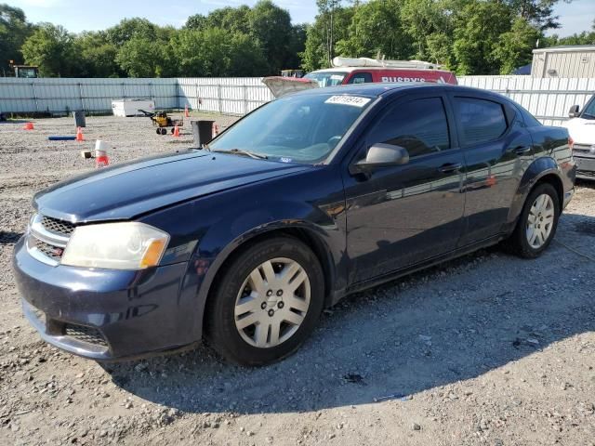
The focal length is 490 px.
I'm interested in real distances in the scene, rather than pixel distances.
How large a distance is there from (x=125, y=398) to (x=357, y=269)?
5.49 feet

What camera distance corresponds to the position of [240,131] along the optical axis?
417 cm

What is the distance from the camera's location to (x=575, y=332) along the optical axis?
3.54 meters

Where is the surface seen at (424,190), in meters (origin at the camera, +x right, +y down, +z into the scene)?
(0.97, -0.25, 3.71)

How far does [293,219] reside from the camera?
2955mm

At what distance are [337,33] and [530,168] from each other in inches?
2948

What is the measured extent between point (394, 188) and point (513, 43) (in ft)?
156

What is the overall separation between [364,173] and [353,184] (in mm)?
128

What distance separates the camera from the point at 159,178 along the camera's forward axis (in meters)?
3.11

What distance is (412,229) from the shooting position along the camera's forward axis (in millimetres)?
3672

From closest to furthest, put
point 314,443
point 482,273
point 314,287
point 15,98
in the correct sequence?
point 314,443 → point 314,287 → point 482,273 → point 15,98

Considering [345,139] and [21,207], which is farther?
[21,207]

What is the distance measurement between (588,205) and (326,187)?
5.96 m

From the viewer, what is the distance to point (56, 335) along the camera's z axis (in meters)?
2.68

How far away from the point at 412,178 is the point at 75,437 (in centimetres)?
269

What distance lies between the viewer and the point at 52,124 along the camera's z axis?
23.9 meters

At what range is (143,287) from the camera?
2488mm

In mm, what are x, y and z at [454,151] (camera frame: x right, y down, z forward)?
(1279, -581, 3975)

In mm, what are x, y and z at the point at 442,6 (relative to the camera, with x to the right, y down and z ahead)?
(16798, -24955, 56188)

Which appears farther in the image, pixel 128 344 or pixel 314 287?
pixel 314 287

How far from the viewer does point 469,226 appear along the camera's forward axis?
4145mm

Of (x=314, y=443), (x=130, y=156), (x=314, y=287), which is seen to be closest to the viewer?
(x=314, y=443)

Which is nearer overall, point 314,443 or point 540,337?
point 314,443
